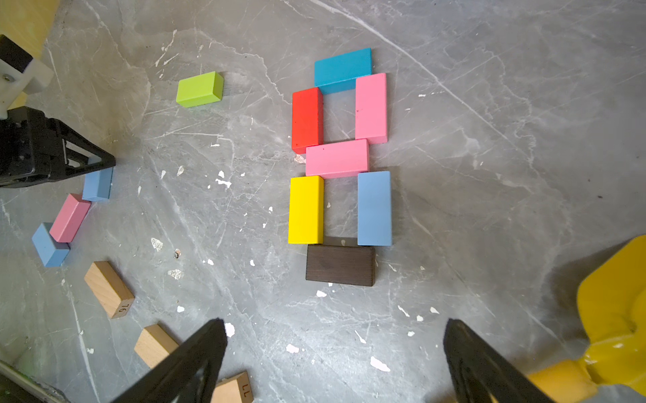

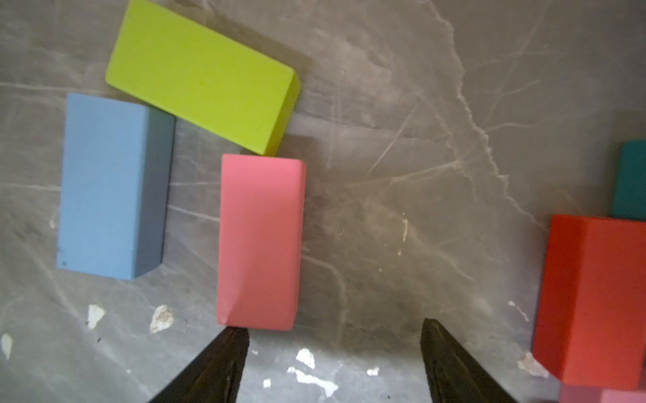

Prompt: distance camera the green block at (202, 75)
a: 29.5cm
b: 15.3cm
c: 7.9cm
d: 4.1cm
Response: c

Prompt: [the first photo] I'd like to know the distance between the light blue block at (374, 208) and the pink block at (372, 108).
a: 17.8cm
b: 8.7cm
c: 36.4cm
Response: b

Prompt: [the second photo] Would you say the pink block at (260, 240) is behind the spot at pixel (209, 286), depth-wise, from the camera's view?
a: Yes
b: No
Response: b

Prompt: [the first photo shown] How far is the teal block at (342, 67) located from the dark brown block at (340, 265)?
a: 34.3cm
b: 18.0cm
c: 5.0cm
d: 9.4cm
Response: b

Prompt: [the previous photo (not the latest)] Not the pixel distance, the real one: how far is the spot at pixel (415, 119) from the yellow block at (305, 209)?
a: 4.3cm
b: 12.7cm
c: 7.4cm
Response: b

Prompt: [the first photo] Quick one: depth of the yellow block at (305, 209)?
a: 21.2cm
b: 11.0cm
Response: a

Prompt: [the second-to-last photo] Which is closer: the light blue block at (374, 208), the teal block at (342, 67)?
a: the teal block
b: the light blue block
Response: b

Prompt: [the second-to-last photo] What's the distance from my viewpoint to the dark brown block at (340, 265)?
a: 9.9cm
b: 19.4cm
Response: b

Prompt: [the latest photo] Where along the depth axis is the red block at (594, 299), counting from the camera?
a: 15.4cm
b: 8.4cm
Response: b

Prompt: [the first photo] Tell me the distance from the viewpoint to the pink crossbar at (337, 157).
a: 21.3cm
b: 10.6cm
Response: a

